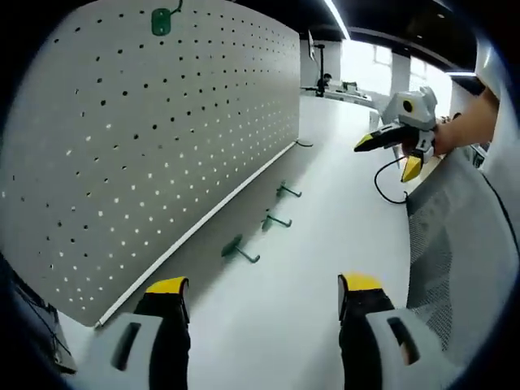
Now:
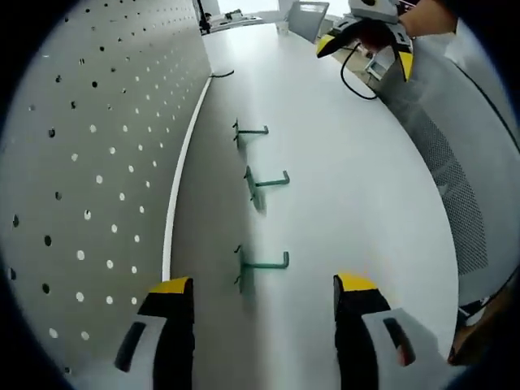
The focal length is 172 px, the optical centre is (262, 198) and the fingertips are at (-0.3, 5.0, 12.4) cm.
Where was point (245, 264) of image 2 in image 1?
[235, 247]
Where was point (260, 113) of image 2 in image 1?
[305, 182]
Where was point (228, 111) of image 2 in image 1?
[285, 173]
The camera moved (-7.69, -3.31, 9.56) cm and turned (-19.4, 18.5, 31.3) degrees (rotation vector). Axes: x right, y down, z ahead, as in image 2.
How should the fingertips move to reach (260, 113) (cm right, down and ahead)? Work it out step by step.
Match in image 1: (305, 182)
Lens distortion: small
Without the rotation = (305, 182) rotated by (19.4, -18.5, -31.3) degrees = (220, 115)
Disparity in x = 220 - 260 = -40 px
Pixels from centre = 220 - 262 = -42 px
Depth = (focal length * move right - pixels from centre * move ahead) / disparity = (172 * (-7.69) - (-42) * 9.56) / (-40) = (-1322.68 - (-401.52)) / (-40) = -921.16 / (-40) = 23.0 cm
Right of the camera ≈ -0.3 cm
Down from the camera ≈ -12.5 cm
Offset = (right, down, depth) - fingertips = (-0.3, -12.5, 23.0) - (-0.3, 5.0, 12.4) = (0.0, -17.5, 10.6) cm
Between the fingers? no
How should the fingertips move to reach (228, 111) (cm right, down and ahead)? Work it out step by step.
Match in image 1: (285, 173)
Lens distortion: too large to triangulate
Depth by eye ≈ 24.7 cm
Right of the camera ≈ -5.4 cm
Down from the camera ≈ -13.9 cm
Offset = (right, down, depth) - fingertips = (-5.4, -13.9, 24.7) - (-0.3, 5.0, 12.4) = (-5.1, -18.9, 12.3) cm
Between the fingers? no
